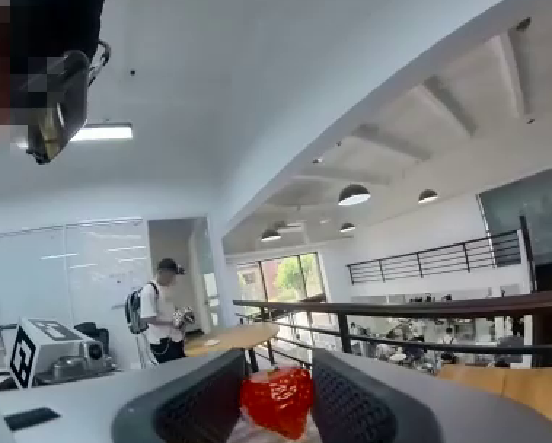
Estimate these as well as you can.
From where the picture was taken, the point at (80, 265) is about 2.09 m away.
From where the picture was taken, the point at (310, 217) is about 6.57 m away.
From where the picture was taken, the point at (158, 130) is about 2.70 m away.
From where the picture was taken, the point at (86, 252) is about 2.16 m away.
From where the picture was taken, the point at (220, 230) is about 3.01 m away.
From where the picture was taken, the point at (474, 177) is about 4.16 m away.
